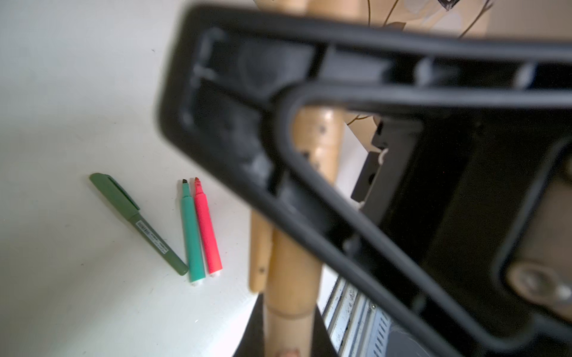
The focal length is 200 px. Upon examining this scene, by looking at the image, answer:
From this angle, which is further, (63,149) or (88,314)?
(63,149)

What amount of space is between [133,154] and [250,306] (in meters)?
0.23

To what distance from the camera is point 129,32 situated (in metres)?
0.32

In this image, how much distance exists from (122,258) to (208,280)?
8.9 cm

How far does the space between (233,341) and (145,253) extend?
0.13m

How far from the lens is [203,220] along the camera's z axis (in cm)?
24.8

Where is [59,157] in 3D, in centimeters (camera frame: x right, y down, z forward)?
(-23.4, -2.0, 20.7)

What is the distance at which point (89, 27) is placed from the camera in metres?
0.29

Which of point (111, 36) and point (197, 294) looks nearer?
point (197, 294)

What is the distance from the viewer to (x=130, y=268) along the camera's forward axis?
20.0 cm

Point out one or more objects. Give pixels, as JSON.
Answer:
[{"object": "tan cap", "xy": [290, 272]}]

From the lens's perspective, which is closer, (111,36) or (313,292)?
(313,292)

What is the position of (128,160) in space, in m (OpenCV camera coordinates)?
(-0.189, -0.019, 0.241)

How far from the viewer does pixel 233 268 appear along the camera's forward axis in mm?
253

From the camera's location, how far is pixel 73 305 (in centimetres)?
17.0

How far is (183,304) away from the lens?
0.21 meters

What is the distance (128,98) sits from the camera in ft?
0.90

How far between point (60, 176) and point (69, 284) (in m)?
0.10
